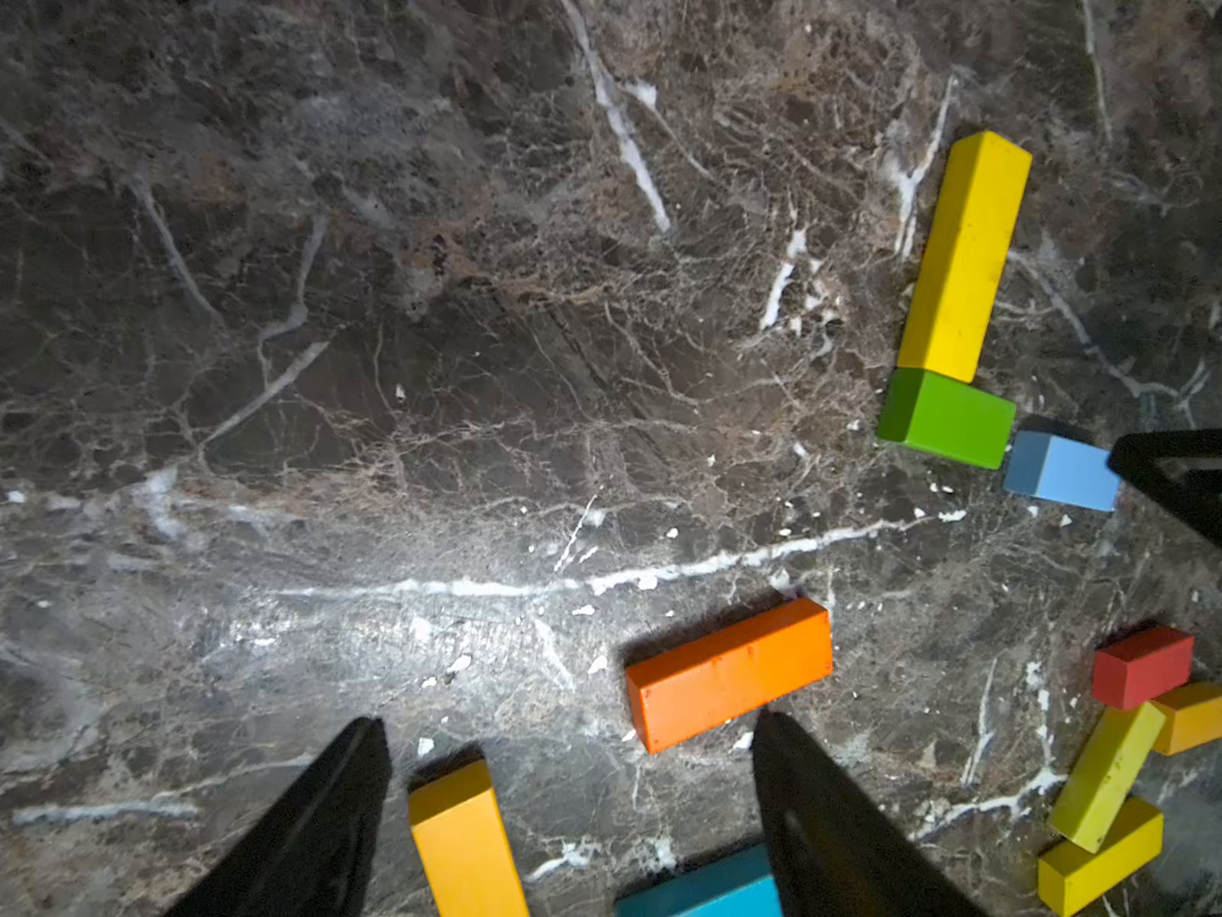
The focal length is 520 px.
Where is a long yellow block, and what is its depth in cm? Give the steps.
Position in the image: (1117, 750)
Edge pixels: (1070, 840), (1139, 706)
Size in pixels = √((1139 - 1070)² + (840 - 706)²) = 151 px
True size ≈ 8.3 cm
Distance from the camera = focal length · true size / size in pixels = 520 · 8.3 / 151 = 28.6 cm
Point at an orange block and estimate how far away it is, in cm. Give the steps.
Position in the image: (735, 670)
Edge pixels: (633, 713), (830, 633)
Size in pixels = √((830 - 633)² + (713 - 633)²) = 213 px
True size ≈ 9.0 cm
Distance from the camera = focal length · true size / size in pixels = 520 · 9.0 / 213 = 22.0 cm
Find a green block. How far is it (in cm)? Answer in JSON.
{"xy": [954, 422], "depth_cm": 21.9}
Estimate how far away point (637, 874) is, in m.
0.224
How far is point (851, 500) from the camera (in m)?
0.228
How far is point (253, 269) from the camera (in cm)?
14.9
